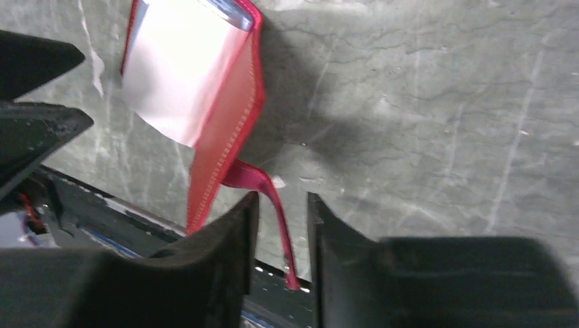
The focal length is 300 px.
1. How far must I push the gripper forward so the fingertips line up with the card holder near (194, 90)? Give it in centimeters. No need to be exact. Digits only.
6
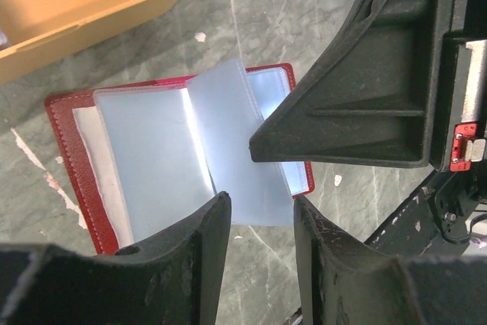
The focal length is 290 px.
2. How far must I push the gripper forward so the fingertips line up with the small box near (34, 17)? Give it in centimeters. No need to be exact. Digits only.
7
